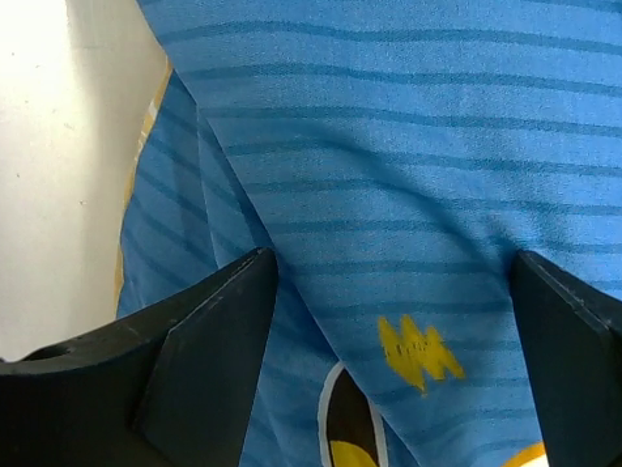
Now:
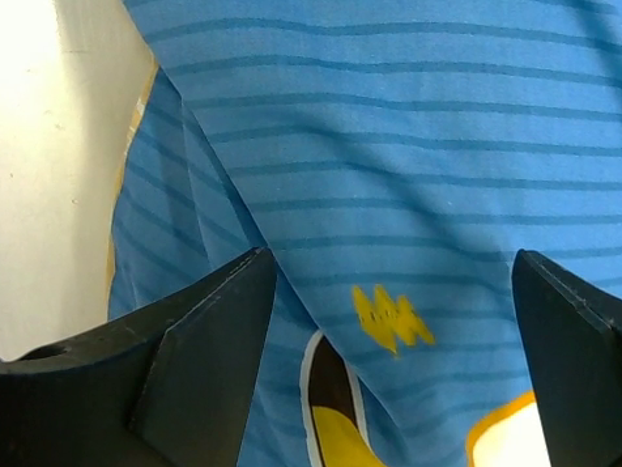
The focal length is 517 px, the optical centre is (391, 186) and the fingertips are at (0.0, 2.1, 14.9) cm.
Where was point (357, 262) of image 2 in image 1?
[384, 290]
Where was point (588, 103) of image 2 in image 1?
out of view
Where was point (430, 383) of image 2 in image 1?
[459, 421]
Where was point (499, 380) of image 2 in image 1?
[532, 416]
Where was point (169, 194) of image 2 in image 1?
[181, 205]
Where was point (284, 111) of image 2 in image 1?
[308, 125]
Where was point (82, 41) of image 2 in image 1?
[94, 36]
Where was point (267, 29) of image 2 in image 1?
[292, 34]
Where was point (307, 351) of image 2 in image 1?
[326, 383]
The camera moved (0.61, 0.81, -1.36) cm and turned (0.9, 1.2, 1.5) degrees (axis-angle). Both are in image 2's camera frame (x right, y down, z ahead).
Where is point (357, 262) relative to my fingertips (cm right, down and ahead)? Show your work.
Match in image 1: (384, 290)
Lens distortion: small
Corrected for the turn = (384, 290) rotated by (-0.9, -1.2, -1.5) degrees = (376, 299)
Shift in y = 299 − 262 = 37 px
Pixels from centre = 299 − 186 = 113 px
Depth = (focal length × move down − pixels from centre × move ahead) / shift = (517 × 0.81 − 113 × (-1.36)) / 37 = (418.77 − (-153.68)) / 37 = 572.45 / 37 = 15.5 cm
Right of the camera = (x − centre x) × depth / focal length = (357 − 391) × 15.5 / 517 = -1.0 cm
Down from the camera = (y − centre y) × depth / focal length = (262 − 186) × 15.5 / 517 = 2.3 cm
From the fingertips = (right, down, depth) − fingertips = (-1.0, 2.3, 15.5) − (0.0, 2.1, 14.9) = (-1.0, 0.2, 0.6) cm
Would closing now pinch that exact spot? yes
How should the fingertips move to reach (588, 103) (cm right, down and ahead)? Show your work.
Match in image 1: out of view, so can't triangulate
Depth ≈ 16.2 cm
Right of the camera = (x − centre x) × depth / focal length = (588 − 391) × 16.2 / 517 = 6.2 cm
Down from the camera = (y − centre y) × depth / focal length = (103 − 186) × 16.2 / 517 = -2.6 cm
From the fingertips = (right, down, depth) − fingertips = (6.2, -2.6, 16.2) − (0.0, 2.1, 14.9) = (6.2, -4.7, 1.3) cm
Would closing now pinch that exact spot? no
